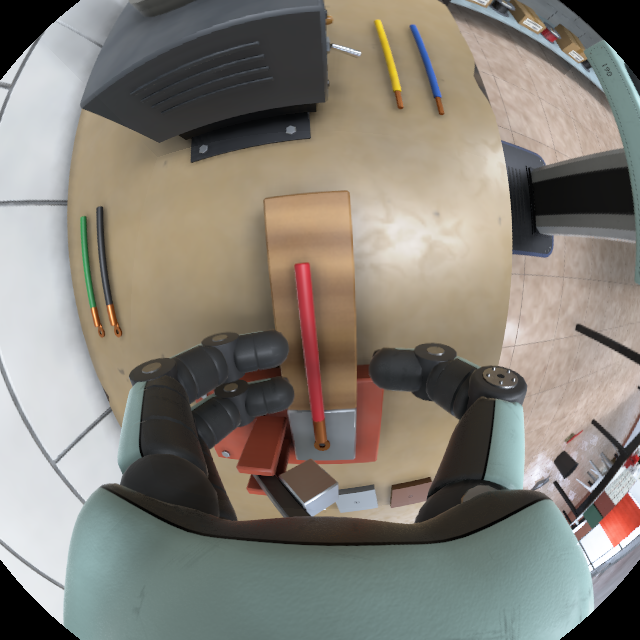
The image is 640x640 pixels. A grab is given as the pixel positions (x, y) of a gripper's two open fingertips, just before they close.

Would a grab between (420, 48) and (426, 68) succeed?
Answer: No

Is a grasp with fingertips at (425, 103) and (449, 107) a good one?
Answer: No

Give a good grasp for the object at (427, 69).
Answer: [[414, 62], [437, 67]]

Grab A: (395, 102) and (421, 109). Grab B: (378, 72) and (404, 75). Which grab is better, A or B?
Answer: B

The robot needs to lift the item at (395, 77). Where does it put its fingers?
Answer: [[375, 58], [399, 60]]

